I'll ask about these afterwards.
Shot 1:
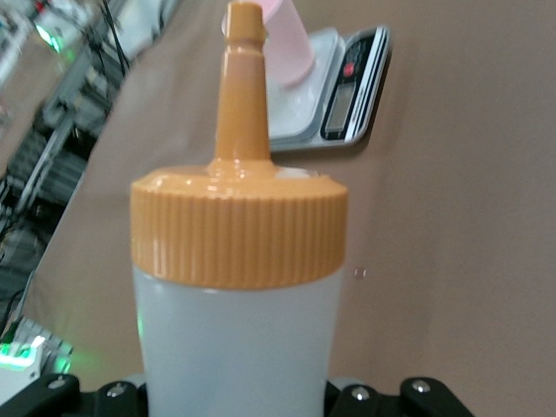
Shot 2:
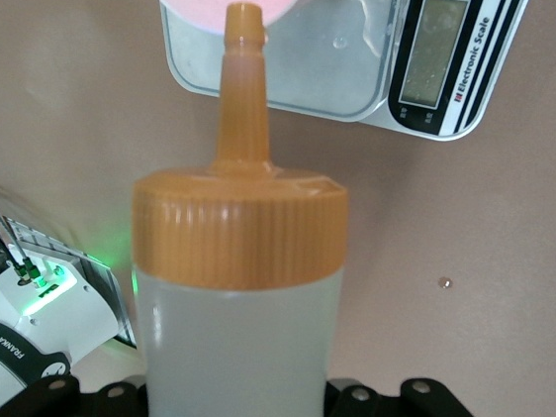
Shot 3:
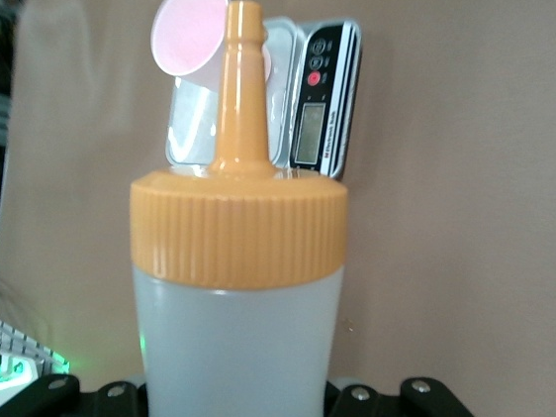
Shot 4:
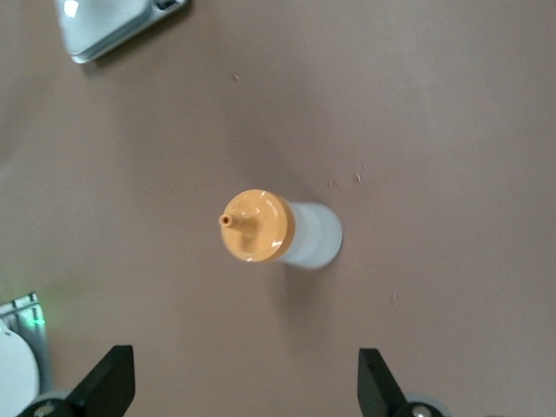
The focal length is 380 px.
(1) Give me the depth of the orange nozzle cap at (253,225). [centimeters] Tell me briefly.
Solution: 27.6 centimeters.
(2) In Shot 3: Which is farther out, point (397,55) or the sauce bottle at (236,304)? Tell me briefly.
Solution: It's point (397,55).
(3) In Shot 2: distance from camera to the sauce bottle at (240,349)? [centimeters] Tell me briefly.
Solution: I'd say 7.7 centimeters.
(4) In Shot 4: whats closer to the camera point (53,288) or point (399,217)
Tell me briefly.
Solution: Pretty sure it's point (399,217).
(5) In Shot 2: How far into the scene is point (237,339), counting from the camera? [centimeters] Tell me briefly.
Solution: Maybe 7.6 centimeters.
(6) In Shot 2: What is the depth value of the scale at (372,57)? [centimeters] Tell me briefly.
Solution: That's 20.2 centimeters.
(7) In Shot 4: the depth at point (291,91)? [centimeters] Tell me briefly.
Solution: It's 45.6 centimeters away.
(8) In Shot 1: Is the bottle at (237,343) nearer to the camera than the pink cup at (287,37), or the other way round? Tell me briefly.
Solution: The closer one is the bottle.
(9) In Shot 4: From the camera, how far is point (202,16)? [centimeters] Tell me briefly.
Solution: It's about 51.5 centimeters away.
